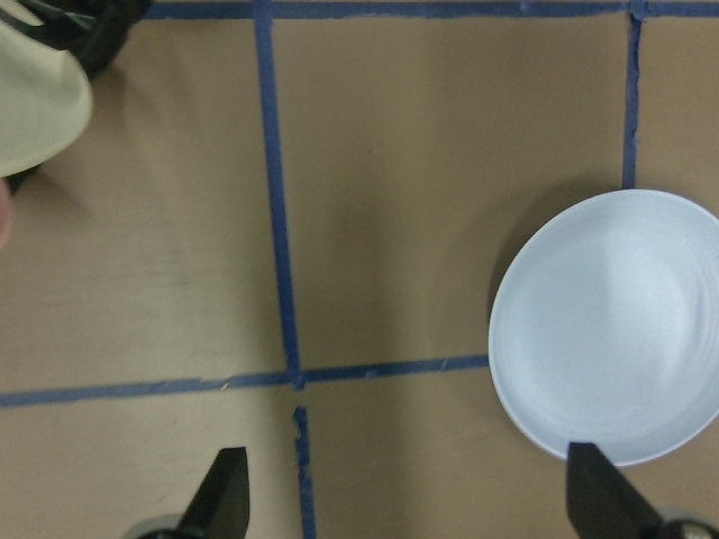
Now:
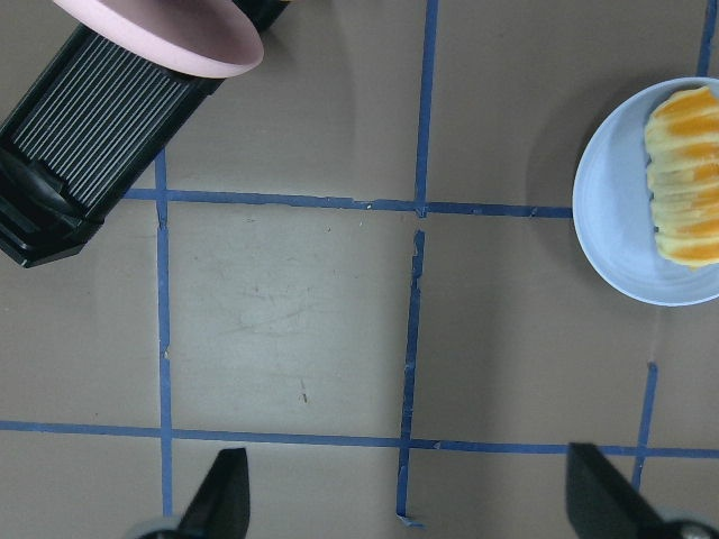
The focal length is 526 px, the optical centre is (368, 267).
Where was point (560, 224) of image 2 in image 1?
[479, 375]
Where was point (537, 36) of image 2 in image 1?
[420, 148]
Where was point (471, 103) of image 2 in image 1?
[344, 242]
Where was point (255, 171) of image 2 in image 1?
[56, 362]
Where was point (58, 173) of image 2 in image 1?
out of view
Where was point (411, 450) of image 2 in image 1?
out of view
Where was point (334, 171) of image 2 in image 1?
[169, 348]
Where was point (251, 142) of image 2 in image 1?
[43, 325]
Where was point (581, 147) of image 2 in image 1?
[493, 279]
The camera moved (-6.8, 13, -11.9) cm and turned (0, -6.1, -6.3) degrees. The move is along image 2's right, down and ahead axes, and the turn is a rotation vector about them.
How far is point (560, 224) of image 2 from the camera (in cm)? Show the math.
In image 1: (479, 375)
Lens distortion: small
Without the rotation = (479, 375) rotated by (0, 6.1, 6.3) degrees = (526, 393)
Parallax in y = 393 − 224 = 169 px
Pixels from centre = 393 − 267 = 126 px
Depth = (focal length × move down − pixels from centre × move ahead) ÷ parallax = (526 × 13 − 126 × (-11.9)) ÷ 169 = (6838 − (-1499.4)) ÷ 169 = 8337.4 ÷ 169 = 49.3 cm
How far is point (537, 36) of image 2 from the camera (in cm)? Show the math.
In image 1: (420, 148)
Lens distortion: small
Without the rotation = (420, 148) rotated by (0, 6.1, 6.3) degrees = (490, 156)
Parallax in y = 156 − 36 = 120 px
Pixels from centre = 156 − 267 = -111 px
Depth = (focal length × move down − pixels from centre × move ahead) ÷ parallax = (526 × 13 − (-111) × (-11.9)) ÷ 120 = (6838 − 1320.9) ÷ 120 = 5517.1 ÷ 120 = 46.0 cm
